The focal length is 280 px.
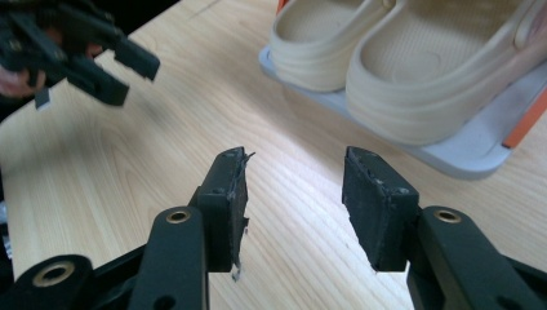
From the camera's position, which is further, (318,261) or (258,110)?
(258,110)

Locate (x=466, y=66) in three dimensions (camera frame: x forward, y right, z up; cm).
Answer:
(15.9, 11.1, 5.1)

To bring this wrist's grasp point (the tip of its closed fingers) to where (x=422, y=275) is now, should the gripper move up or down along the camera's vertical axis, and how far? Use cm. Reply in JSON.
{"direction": "down", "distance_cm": 2.2}

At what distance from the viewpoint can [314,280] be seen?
178 millimetres

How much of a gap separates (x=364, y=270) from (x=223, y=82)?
0.778ft

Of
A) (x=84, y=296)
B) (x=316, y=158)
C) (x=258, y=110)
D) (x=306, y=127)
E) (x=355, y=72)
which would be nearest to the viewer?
(x=84, y=296)

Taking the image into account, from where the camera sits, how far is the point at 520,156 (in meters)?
0.186

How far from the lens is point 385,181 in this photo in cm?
8.0

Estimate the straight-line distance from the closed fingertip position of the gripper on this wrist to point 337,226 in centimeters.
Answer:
9.7

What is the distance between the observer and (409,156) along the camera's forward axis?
0.207m

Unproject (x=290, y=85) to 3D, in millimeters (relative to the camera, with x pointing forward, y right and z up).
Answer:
(279, 19, 69)

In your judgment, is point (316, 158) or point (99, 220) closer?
point (316, 158)

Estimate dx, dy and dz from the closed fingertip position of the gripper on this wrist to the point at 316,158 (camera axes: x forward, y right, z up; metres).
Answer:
(0.116, 0.027, 0.006)

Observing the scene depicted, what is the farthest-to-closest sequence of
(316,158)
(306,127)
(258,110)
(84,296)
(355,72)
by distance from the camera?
(258,110), (306,127), (316,158), (355,72), (84,296)

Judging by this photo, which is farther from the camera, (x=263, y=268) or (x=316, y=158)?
(x=316, y=158)

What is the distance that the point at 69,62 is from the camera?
19.6 cm

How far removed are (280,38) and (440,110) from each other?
0.136 m

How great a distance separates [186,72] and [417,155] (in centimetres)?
27.5

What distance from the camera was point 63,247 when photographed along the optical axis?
0.248m

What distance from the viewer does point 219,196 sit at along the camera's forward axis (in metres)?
0.074

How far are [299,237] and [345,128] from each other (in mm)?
99

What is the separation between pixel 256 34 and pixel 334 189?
0.777 ft

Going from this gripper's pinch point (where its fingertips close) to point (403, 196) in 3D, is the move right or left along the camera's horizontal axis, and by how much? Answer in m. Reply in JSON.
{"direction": "right", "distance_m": 0.025}

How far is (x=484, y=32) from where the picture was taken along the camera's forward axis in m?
0.194

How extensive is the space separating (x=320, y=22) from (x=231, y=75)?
117 millimetres

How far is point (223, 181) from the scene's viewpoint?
80mm

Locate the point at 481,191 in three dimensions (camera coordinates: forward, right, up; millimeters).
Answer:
(181, 136, -24)
